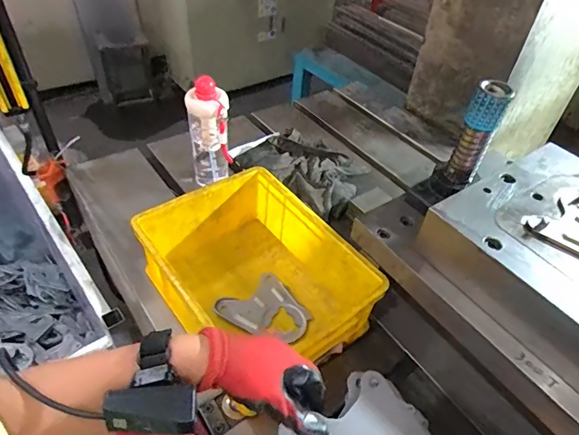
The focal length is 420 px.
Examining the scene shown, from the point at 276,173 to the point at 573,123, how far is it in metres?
2.113

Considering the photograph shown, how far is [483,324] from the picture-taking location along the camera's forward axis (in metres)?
0.538

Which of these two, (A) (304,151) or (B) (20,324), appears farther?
(B) (20,324)

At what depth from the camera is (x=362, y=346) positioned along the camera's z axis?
2.295 ft

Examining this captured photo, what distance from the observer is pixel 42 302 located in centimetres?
227.7

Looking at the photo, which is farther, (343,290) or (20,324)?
(20,324)

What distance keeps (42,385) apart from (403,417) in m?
0.352

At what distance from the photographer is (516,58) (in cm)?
108.9

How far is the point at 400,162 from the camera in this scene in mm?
1100

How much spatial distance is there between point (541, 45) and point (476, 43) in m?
0.164

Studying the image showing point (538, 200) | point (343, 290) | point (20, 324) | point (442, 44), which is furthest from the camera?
point (20, 324)

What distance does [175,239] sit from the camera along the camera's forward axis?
79.2 cm

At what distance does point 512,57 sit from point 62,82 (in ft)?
7.443

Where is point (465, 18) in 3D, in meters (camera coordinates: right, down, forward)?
(0.479, -0.542, 1.159)

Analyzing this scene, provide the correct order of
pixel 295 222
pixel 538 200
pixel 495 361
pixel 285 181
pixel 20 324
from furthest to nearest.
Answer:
pixel 20 324, pixel 285 181, pixel 295 222, pixel 538 200, pixel 495 361

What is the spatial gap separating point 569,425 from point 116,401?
1.578ft

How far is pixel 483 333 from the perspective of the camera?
53.8 centimetres

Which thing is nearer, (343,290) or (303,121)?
(343,290)

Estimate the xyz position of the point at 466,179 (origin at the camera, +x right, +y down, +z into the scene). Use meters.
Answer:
(0.276, -0.060, 0.662)

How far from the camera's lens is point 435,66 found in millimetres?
1261

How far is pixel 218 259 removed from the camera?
84.0cm

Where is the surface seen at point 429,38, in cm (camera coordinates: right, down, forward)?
(41.0, -52.5, 124.7)

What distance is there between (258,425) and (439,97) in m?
1.060
